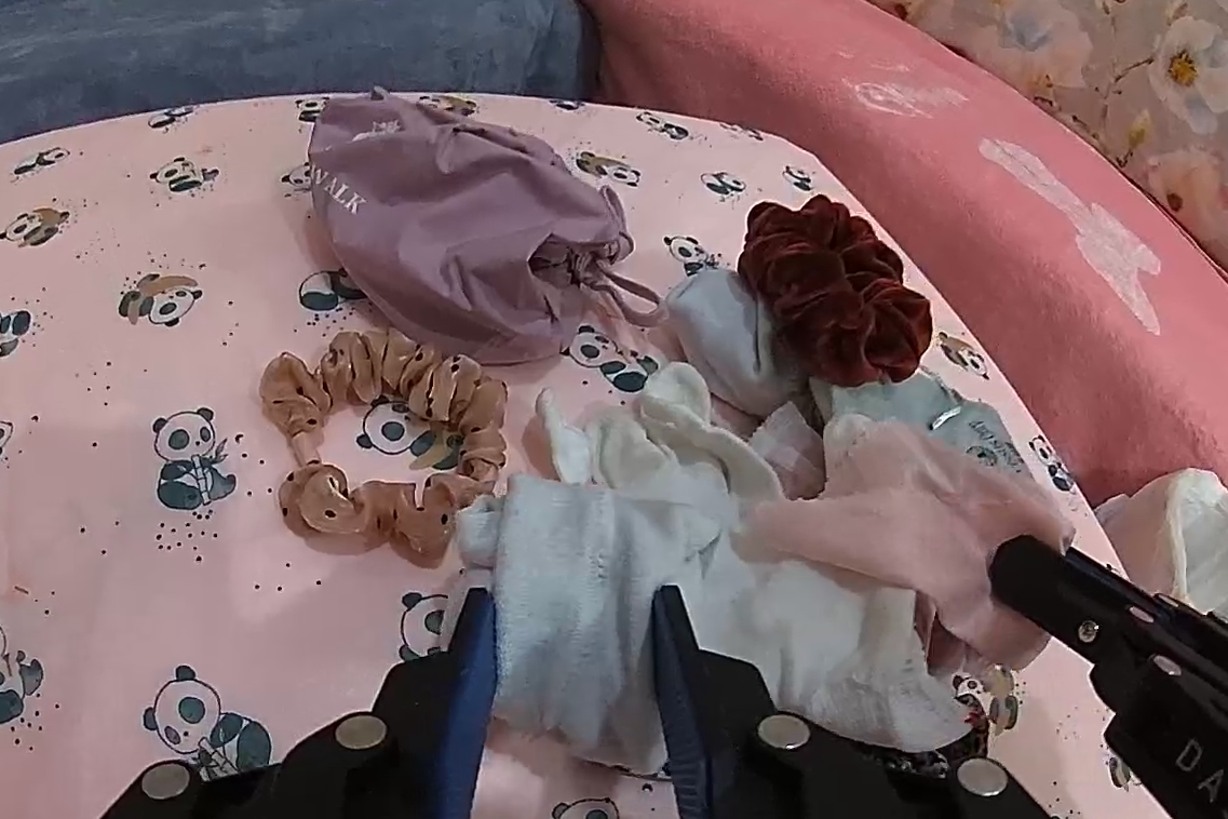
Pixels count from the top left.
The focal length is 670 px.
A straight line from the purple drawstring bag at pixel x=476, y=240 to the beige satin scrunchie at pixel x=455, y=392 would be 4.6 cm long.
